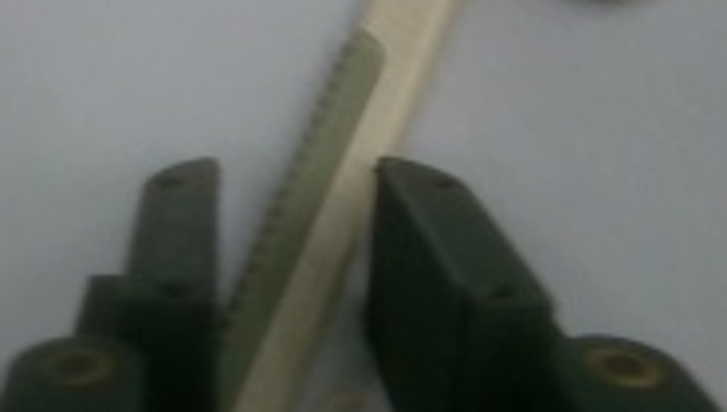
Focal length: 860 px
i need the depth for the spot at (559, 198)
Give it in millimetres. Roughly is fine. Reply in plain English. Roughly 118 millimetres.
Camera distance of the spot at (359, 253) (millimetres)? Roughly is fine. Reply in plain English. Around 93 millimetres.
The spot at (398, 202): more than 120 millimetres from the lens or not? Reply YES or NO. NO
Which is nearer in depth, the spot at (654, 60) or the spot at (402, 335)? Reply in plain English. The nearer one is the spot at (402, 335).
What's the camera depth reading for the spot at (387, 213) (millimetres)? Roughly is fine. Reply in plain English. 87 millimetres or so.
